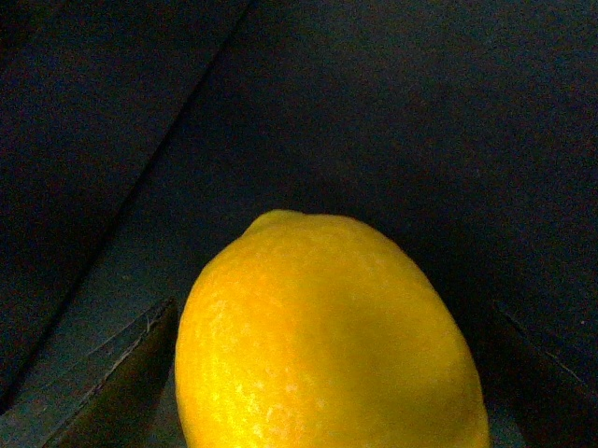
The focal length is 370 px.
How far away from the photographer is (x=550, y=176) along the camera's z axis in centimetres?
13.5

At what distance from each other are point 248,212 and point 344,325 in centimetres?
7.3

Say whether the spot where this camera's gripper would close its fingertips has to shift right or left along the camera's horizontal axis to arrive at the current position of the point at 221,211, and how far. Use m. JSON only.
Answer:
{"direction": "left", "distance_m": 0.035}

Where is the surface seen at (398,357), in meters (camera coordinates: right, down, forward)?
(0.018, 0.023, 0.068)

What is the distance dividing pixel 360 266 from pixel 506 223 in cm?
8.2

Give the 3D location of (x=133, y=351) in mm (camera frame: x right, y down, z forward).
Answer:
(-34, 25, 76)

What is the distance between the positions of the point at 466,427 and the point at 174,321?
7.1 cm

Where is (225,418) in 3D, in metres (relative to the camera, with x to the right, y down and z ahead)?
(-0.013, 0.033, 0.065)

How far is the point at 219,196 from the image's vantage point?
0.13m

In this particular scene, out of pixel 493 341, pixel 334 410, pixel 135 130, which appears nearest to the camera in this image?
pixel 334 410

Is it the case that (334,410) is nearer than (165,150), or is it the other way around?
(334,410)

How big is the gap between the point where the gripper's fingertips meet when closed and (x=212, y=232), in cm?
5.2

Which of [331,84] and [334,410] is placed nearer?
[334,410]

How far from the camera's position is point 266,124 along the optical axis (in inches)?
5.72

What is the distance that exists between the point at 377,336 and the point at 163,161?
106 millimetres

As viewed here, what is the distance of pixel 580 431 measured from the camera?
0.229 ft

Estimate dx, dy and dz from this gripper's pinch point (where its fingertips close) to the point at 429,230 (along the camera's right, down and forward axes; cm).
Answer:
(3.7, -2.2, 2.9)

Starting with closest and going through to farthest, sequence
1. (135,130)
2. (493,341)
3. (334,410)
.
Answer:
(334,410)
(493,341)
(135,130)

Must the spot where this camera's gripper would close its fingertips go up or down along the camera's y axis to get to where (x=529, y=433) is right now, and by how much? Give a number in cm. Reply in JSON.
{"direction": "down", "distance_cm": 2.3}

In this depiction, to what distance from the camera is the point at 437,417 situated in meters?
0.07

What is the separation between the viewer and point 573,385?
0.07m

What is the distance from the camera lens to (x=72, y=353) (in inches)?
4.53

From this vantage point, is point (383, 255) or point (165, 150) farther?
point (165, 150)

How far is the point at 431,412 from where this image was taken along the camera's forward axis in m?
0.07

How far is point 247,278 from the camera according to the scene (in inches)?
2.89

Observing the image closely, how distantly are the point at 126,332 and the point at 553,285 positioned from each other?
128 millimetres

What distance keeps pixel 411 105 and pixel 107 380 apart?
5.37 inches
